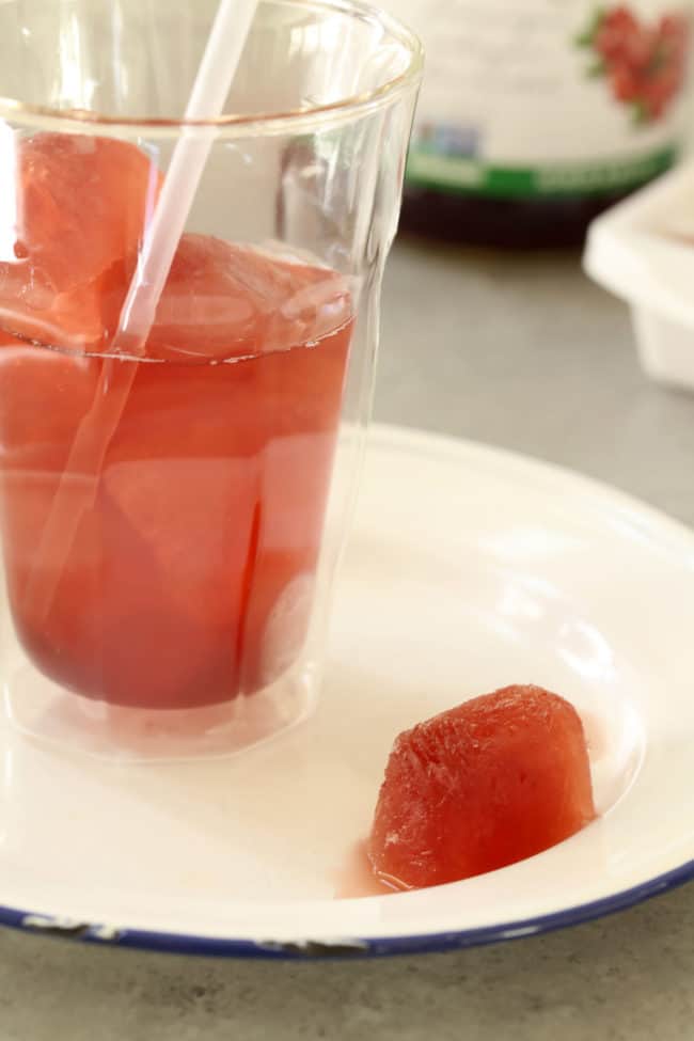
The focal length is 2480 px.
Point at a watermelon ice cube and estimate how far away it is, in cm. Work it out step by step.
Position in the image: (482, 788)
Endpoints: (371, 858), (582, 726)
Apparent span = sqrt((582 - 371)^2 + (858 - 726)^2) = 249 px
Real span: about 4.3 cm
Depth = focal length * real span / apparent span = 2480 * 4.3 / 249 = 42.8 cm
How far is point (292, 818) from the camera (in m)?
0.439
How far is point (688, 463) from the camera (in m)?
0.629
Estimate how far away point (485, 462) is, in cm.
54.3
